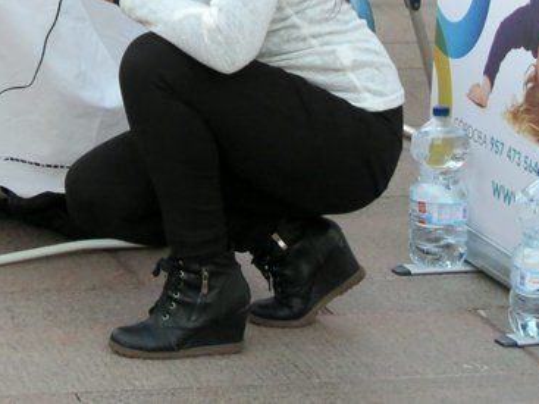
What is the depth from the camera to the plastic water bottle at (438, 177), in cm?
407.8
